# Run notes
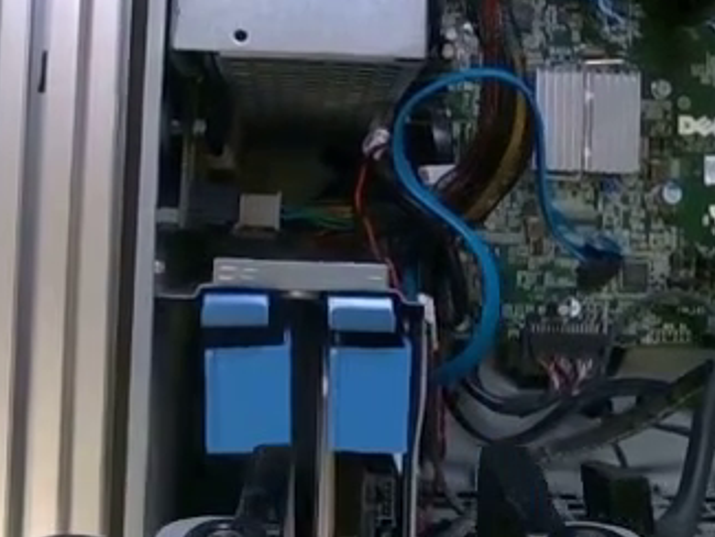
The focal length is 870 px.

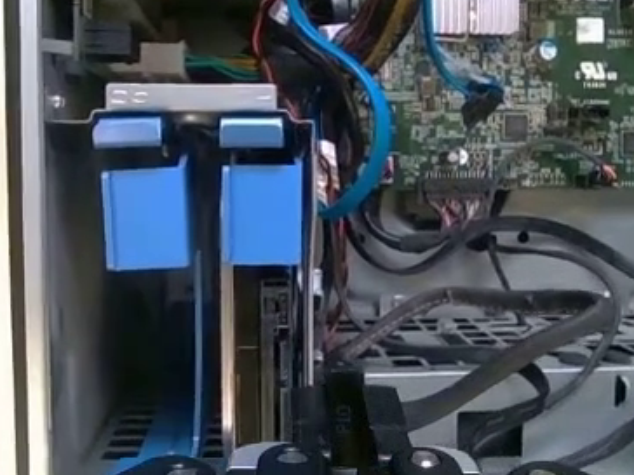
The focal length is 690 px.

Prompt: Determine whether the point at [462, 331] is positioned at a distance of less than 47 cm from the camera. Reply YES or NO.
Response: YES

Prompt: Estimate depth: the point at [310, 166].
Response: 18.0 cm

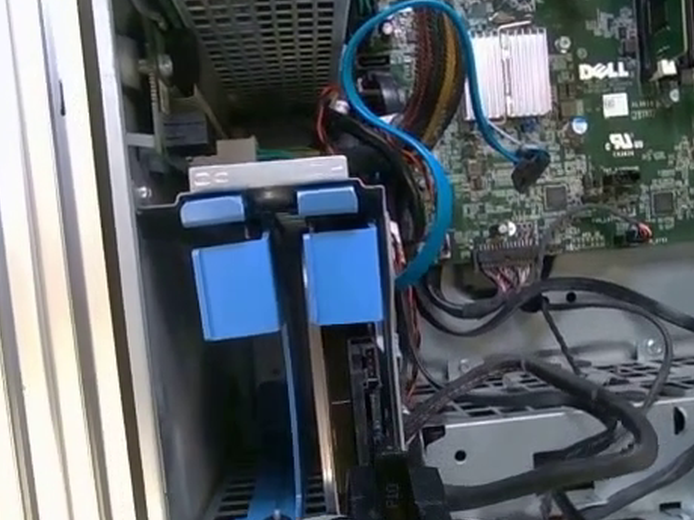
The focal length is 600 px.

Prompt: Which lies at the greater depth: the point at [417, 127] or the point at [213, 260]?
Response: the point at [417, 127]

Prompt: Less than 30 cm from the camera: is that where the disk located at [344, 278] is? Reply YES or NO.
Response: YES

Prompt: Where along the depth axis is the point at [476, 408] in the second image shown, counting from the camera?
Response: 24.6 cm

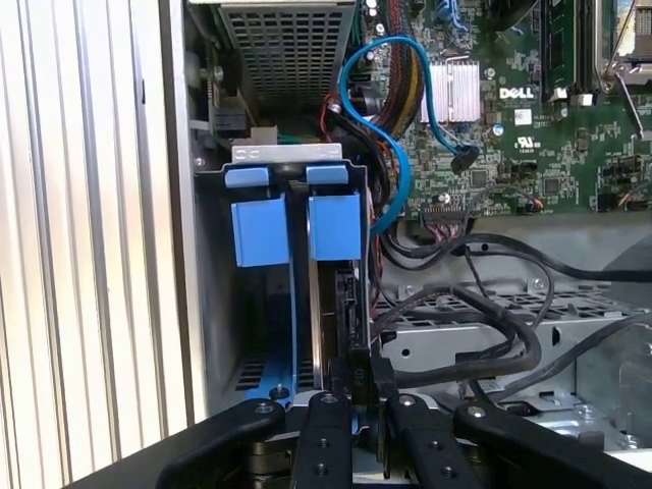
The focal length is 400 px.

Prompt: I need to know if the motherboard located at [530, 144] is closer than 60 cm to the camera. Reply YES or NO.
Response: YES

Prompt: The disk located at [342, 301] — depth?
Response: 17.2 cm

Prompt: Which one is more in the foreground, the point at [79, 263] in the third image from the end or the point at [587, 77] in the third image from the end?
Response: the point at [79, 263] in the third image from the end

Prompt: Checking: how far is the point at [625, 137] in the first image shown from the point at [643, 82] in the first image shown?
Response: 2.8 cm

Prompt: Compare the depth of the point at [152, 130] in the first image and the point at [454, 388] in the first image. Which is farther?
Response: the point at [454, 388] in the first image

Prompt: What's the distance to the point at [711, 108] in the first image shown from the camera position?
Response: 36.4 cm

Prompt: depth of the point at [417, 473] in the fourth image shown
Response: 8.0 cm

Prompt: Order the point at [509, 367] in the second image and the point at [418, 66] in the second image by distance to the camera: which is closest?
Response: the point at [509, 367] in the second image

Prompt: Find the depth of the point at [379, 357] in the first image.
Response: 22.1 cm

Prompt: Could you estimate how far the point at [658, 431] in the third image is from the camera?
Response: 22.9 cm

